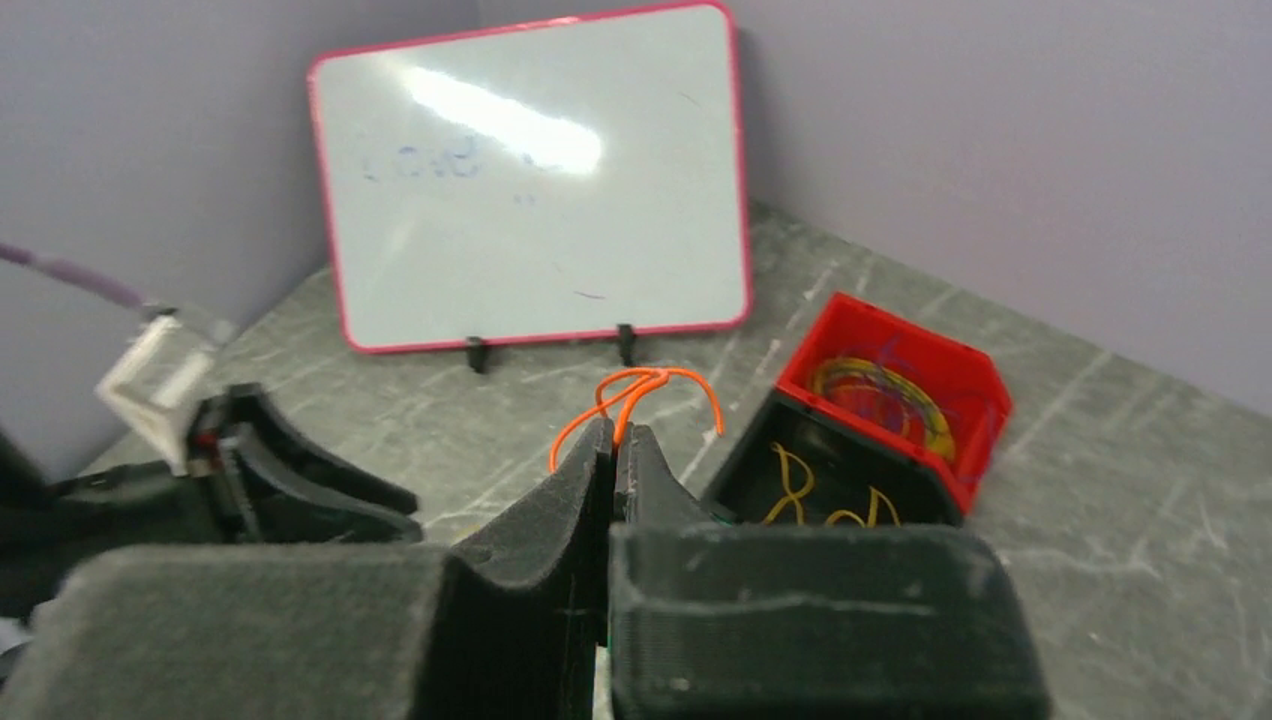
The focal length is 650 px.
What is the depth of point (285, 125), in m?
0.68
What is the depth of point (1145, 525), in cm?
53.4
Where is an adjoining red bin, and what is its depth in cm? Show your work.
Position in the image: (863, 333)
Opposite edges: (813, 327), (994, 446)
Size in pixels = √((994 - 813)² + (446 - 327)²) = 217 px
Actual size ≈ 17.9 cm
Distance from the camera = focal length · actual size / size in pixels = 650 · 17.9 / 217 = 53.6 cm
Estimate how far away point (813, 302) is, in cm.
68.3
